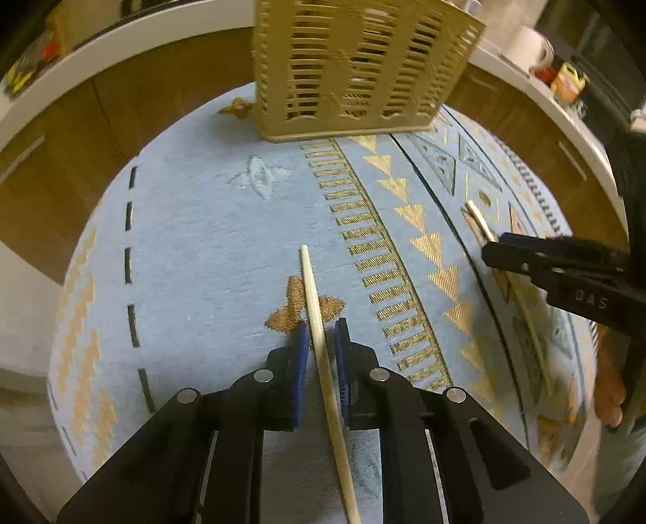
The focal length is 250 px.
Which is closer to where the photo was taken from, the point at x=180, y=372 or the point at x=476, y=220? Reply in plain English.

The point at x=180, y=372, by the look of it.

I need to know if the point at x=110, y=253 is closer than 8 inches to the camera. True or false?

true

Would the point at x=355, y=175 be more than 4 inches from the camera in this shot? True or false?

true

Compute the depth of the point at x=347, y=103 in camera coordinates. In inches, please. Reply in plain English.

Roughly 6.5 inches from the viewpoint.

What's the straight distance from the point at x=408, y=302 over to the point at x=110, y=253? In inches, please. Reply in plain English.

Close to 8.0 inches.

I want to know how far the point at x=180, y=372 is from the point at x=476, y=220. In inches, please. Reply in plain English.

That's roughly 9.5 inches.

